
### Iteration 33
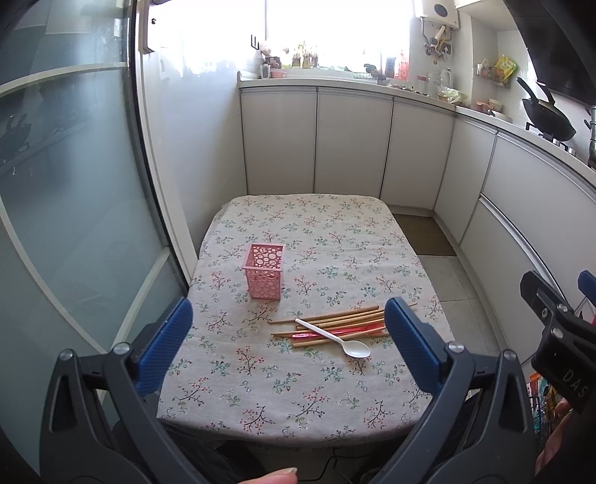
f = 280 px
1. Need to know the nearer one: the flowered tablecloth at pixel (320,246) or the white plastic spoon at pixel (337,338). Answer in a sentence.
I'd say the white plastic spoon.
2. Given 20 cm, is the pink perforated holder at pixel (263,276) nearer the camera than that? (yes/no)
No.
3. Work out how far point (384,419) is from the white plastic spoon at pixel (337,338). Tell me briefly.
Best guess: 18.1 cm.

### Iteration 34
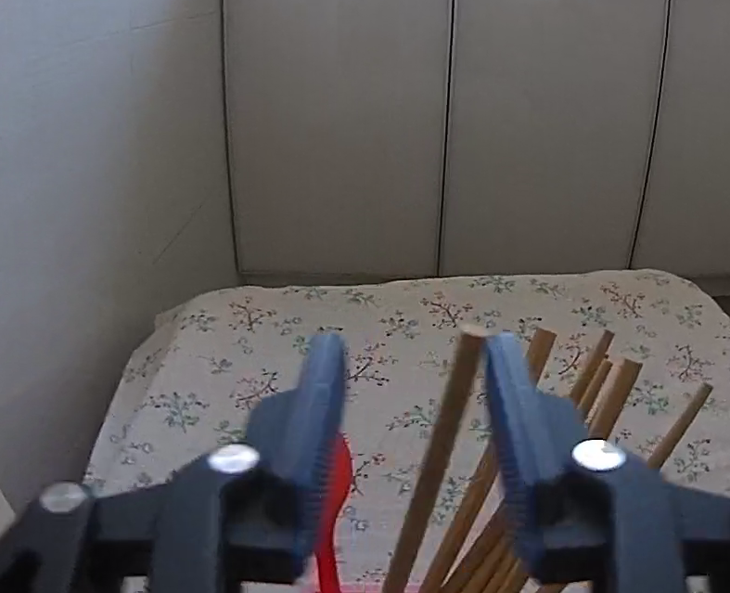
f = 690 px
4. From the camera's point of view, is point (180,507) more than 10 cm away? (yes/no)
No.
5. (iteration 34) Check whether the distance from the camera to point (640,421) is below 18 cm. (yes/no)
No.
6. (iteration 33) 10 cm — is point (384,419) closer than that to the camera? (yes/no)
No.
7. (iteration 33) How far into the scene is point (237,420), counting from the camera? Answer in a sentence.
I'd estimate 26.4 cm.
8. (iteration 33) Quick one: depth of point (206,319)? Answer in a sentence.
That's 42.4 cm.
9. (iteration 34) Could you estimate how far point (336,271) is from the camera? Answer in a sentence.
Its depth is about 107.9 cm.
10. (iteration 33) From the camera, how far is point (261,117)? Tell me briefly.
Looks like 106.2 cm.
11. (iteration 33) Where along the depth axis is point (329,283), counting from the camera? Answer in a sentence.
It's about 51.1 cm away.
